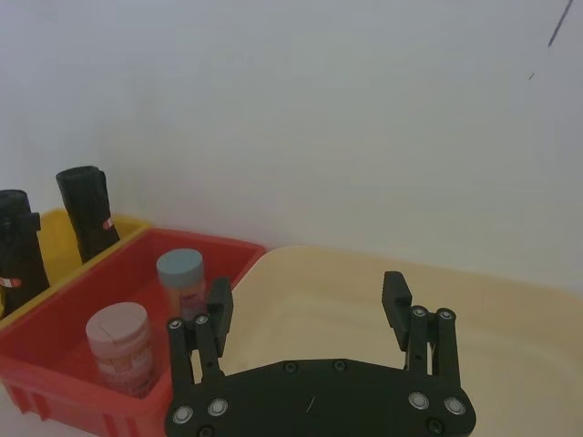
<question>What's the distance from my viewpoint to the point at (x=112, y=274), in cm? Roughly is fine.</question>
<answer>43 cm</answer>
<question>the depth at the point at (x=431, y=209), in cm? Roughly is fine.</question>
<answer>37 cm</answer>
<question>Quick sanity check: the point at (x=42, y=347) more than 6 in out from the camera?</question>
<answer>yes</answer>
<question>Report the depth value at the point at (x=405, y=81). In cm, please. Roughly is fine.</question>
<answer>33 cm</answer>
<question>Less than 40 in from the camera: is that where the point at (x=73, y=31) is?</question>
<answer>yes</answer>
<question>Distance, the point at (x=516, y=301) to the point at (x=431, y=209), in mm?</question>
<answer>132 mm</answer>
